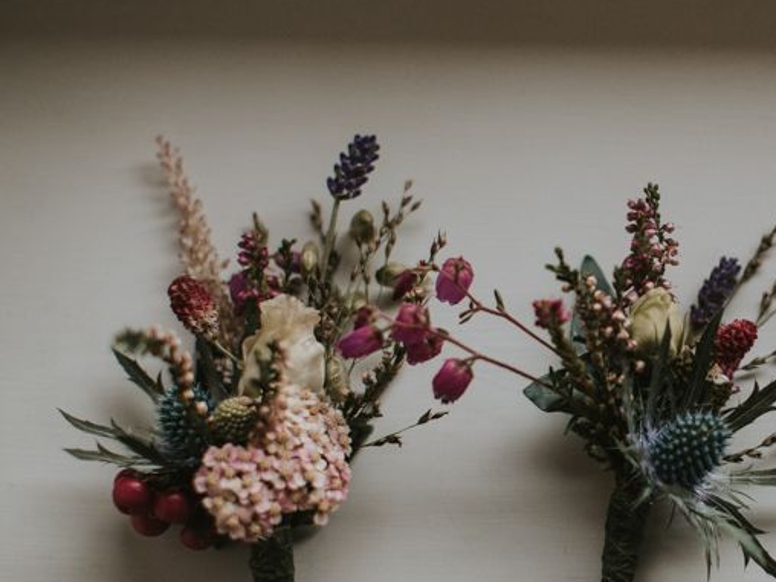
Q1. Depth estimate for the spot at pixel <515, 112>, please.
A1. It's 413 millimeters away.

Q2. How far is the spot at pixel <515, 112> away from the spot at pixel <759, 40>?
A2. About 68 millimeters.

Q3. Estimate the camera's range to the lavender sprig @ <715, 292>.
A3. About 388 millimeters.

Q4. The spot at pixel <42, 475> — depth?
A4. 388 millimeters, roughly.

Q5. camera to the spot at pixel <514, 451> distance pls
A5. Estimated at 389 millimeters.

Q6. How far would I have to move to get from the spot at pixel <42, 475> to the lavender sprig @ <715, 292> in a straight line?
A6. My estimate is 173 millimeters.

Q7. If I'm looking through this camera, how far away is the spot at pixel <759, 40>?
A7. About 418 millimeters.

